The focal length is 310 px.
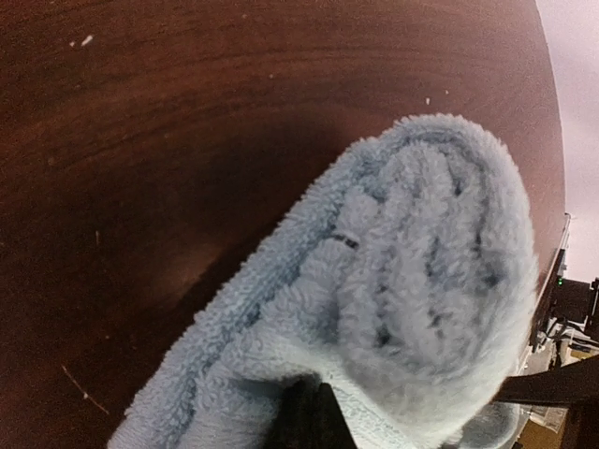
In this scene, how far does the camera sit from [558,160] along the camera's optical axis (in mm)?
362

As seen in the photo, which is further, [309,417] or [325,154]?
[325,154]

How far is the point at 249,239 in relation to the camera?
0.272ft

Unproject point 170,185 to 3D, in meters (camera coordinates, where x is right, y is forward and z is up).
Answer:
(-0.032, 0.069, 0.011)

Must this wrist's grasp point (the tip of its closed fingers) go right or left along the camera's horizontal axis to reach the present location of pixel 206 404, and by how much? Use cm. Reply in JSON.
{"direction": "left", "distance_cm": 2.4}

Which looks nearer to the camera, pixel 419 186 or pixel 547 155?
pixel 419 186

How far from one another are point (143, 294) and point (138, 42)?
0.198ft

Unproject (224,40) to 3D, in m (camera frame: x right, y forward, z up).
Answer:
(-0.022, 0.070, 0.051)

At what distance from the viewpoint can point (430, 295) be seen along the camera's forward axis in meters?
0.066

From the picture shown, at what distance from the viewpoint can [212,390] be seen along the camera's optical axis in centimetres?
6.5

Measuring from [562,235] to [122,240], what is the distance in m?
0.616

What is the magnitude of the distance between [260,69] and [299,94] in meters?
0.014

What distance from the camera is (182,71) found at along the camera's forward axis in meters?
0.066

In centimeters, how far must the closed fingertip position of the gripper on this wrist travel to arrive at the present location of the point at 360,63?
11.5

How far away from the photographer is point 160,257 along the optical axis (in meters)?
0.069

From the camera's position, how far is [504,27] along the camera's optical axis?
0.197 meters

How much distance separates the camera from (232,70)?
73mm

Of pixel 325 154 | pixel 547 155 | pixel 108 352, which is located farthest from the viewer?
pixel 547 155

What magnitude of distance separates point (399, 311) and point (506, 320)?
0.086ft

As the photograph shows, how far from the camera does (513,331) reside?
0.200 ft

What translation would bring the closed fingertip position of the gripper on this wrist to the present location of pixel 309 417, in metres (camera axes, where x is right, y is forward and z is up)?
(-0.001, -0.021, 0.005)

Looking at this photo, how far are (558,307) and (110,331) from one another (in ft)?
1.688

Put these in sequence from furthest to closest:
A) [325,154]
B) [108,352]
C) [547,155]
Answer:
[547,155] → [325,154] → [108,352]

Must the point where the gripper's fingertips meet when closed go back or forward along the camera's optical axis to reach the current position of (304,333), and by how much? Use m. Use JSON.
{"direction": "back", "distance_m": 0.022}

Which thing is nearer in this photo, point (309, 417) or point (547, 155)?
point (309, 417)

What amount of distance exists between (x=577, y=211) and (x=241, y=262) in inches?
26.38

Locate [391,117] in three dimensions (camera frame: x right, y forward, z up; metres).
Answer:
(0.032, 0.112, 0.044)
